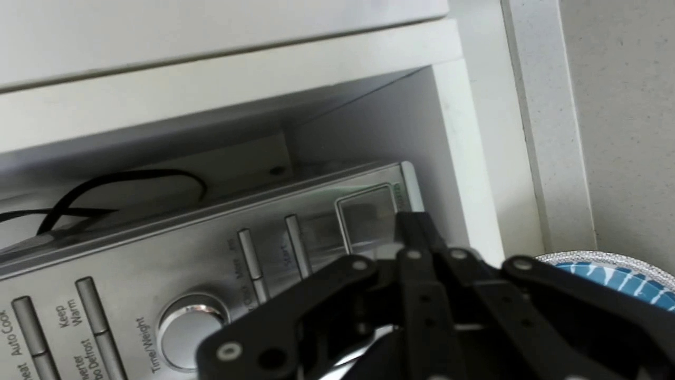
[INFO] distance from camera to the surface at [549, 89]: 663 mm
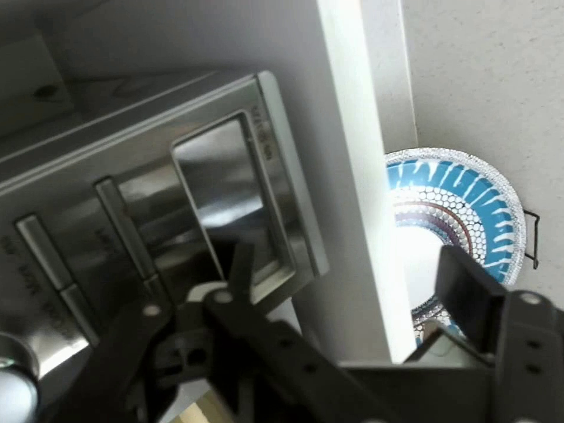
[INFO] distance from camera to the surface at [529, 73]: 600 mm
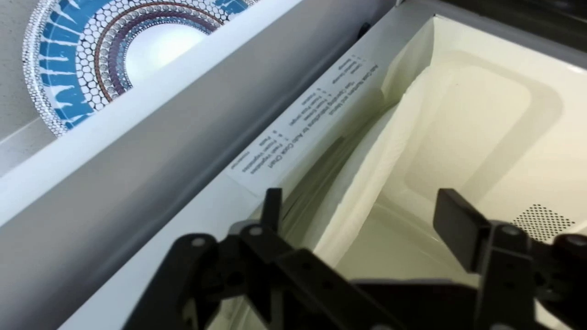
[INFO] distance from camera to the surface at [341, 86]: 219 mm
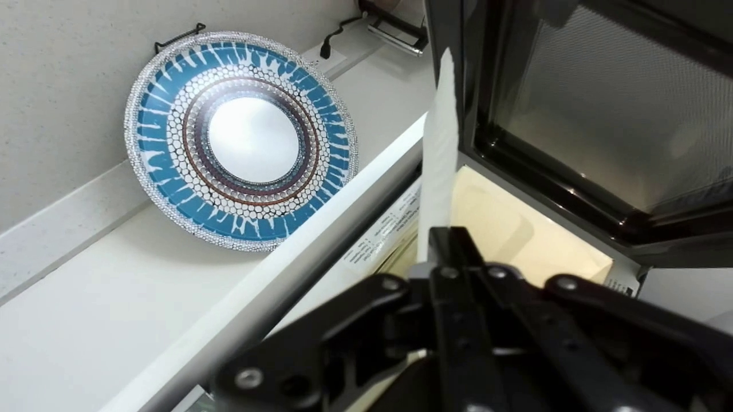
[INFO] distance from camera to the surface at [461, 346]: 89 mm
